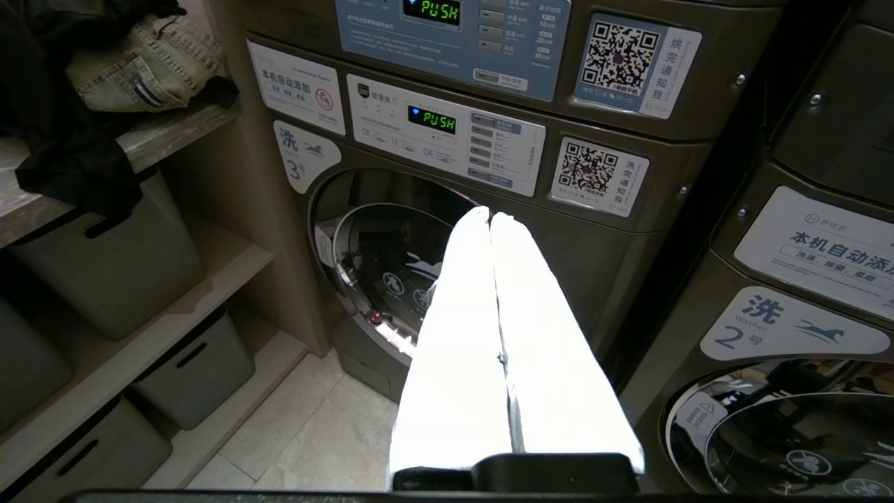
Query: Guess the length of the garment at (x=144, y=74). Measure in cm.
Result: It measures roughly 19.7 centimeters.
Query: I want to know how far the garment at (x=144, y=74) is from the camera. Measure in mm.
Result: Close to 662 millimeters.
